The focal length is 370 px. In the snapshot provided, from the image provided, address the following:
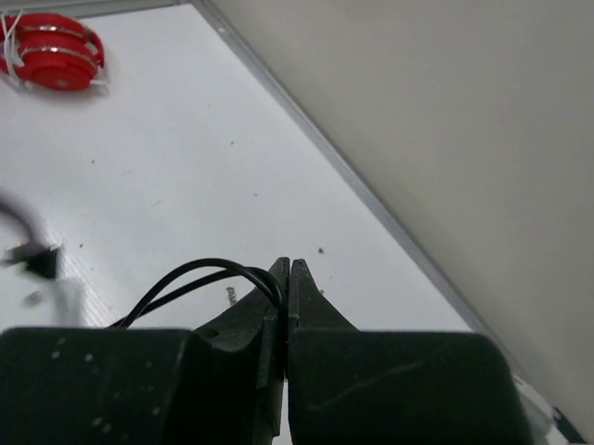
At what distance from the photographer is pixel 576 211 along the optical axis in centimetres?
48.7

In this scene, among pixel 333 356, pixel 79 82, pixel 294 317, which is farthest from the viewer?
pixel 79 82

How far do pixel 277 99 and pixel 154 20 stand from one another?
27.4 centimetres

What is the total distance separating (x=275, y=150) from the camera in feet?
2.17

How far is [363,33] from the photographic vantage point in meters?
0.58

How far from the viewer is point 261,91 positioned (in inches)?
28.28

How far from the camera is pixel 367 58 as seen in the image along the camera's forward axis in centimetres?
60.0

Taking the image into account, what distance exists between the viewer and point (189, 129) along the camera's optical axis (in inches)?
24.02

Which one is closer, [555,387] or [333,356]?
[333,356]

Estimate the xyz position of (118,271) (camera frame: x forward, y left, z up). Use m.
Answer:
(0.468, 0.242, -0.066)

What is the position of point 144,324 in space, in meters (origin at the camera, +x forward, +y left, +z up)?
(0.452, 0.201, -0.130)

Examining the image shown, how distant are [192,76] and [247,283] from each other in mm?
401

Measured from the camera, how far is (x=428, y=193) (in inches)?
25.26

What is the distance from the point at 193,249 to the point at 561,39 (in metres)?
0.53

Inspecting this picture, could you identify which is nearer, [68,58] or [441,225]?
[68,58]

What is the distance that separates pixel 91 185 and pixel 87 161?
0.04 m

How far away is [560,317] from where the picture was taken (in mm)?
574

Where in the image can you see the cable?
(206,262)
